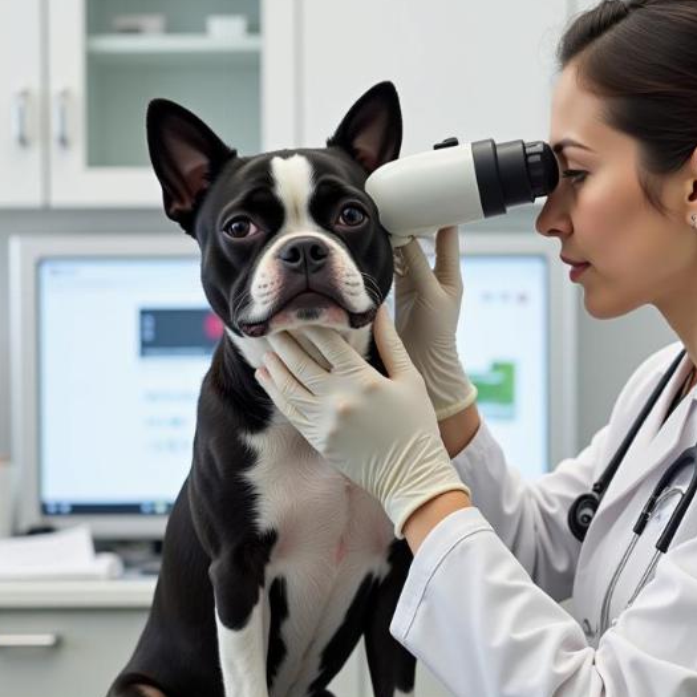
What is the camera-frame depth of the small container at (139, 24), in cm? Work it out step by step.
Opposite edges: (112, 23), (166, 23)
Physical size across the view ~ 11.9 cm
Size in pixels = 166 - 112 = 54 px
Focal length ~ 1360 px
Distance = focal length * physical size / size in pixels = 1360 * 11.9 / 54 = 299.7 cm
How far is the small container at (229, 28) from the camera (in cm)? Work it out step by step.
Opposite edges: (205, 26), (248, 26)
Physical size across the view ~ 9.3 cm
Size in pixels = 248 - 205 = 43 px
Distance = focal length * physical size / size in pixels = 1360 * 9.3 / 43 = 294.1 cm
